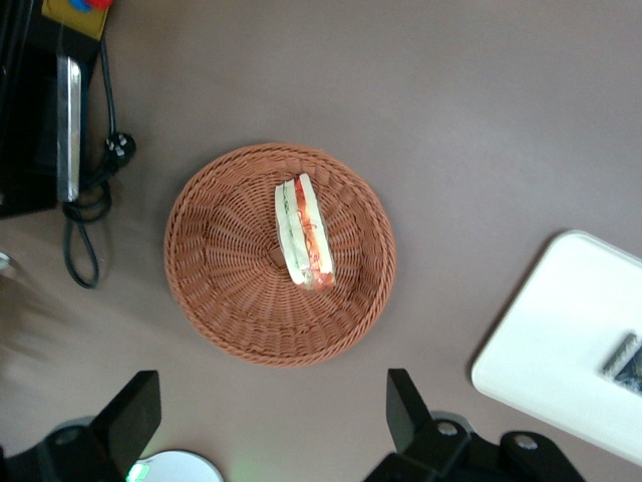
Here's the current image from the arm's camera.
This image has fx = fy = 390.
The scene depth at the point at [327, 403] is 0.600 m.
The camera is separated from the point at [27, 42] by 0.383 m.
The depth of the point at [121, 281] exceeds that of the point at [501, 94] by 0.084 m.
The depth of the point at [294, 322] is 0.555 m.
The distance from the camera to the point at [392, 331] is 0.566 m.
Measured from the camera, the point at [491, 351] is 0.564 m away.
